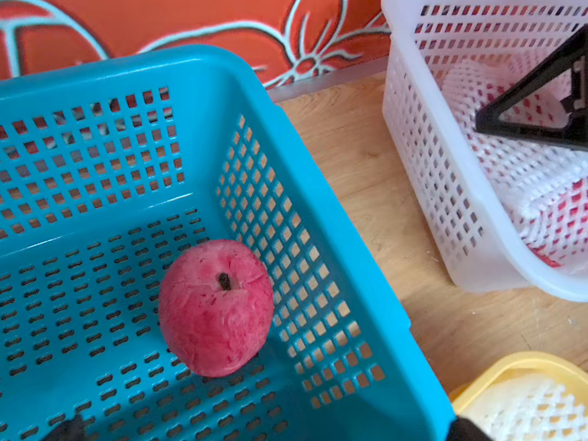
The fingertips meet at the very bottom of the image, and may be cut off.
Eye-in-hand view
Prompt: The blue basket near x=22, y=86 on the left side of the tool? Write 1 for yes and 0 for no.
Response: 1

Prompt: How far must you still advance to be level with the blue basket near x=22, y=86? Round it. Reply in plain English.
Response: The fingertips would come level with the blue basket near x=22, y=86 after a forward move of 6 inches.

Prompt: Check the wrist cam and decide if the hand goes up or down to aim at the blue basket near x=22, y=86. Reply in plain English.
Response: Per the wrist feed, pointing the jaws at the blue basket near x=22, y=86 needs a move up.

